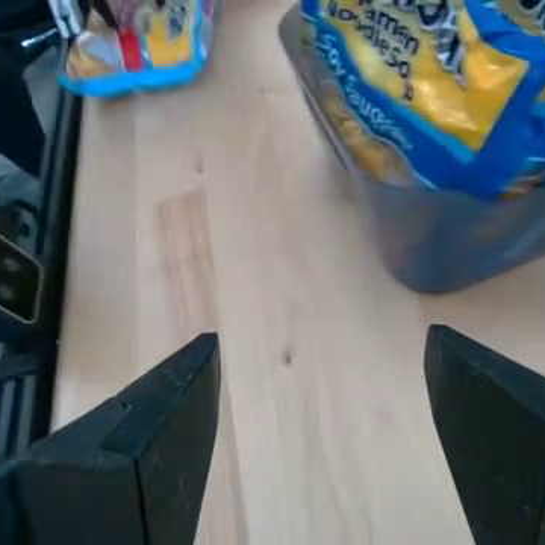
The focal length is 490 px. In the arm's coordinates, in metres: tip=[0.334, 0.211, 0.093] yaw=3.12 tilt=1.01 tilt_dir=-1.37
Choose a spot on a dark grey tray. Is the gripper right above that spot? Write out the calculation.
Dark grey tray: pixel (453, 236)
Going straight down, the gripper lands at: (387, 464)
Gap right in the picture ≈ 0.040 m
Gap up in the picture ≈ 0.069 m
Picture right, in the arm's axes = (cos(yaw), sin(yaw)) = (cos(3.12), sin(3.12)) = (-1.000, 0.022)
Picture up, in the arm's axes = (-sin(yaw), cos(yaw)) = (-0.022, -1.000)
Move = gap right × picture right + gap up × picture up = 0.040 × (-1.000, 0.022) + 0.069 × (-0.022, -1.000) = (-0.042, -0.068) m
Target = tip + move = (0.334, 0.211) + (-0.042, -0.068) = (0.292, 0.143) m
Distance to move = √((-0.042)² + (-0.068)²) = 0.080 m
Lined up (within 0.02 m)? 0.080 ≥ 0.02, so no
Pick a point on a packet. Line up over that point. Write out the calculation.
Packet: pixel (441, 70)
Going straight down, the gripper lands at: (387, 464)
Gap right in the picture ≈ 0.044 m
Gap up in the picture ≈ 0.099 m
Picture right, in the arm's axes = (cos(yaw), sin(yaw)) = (cos(3.12), sin(3.12)) = (-1.000, 0.022)
Picture up, in the arm's axes = (-sin(yaw), cos(yaw)) = (-0.022, -1.000)
Move = gap right × picture right + gap up × picture up = 0.044 × (-1.000, 0.022) + 0.099 × (-0.022, -1.000) = (-0.046, -0.098) m
Target = tip + move = (0.334, 0.211) + (-0.046, -0.098) = (0.288, 0.113) m
Distance to move = √((-0.046)² + (-0.098)²) = 0.108 m
Lined up already (within 0.02 m)? 0.108 ≥ 0.02, so no
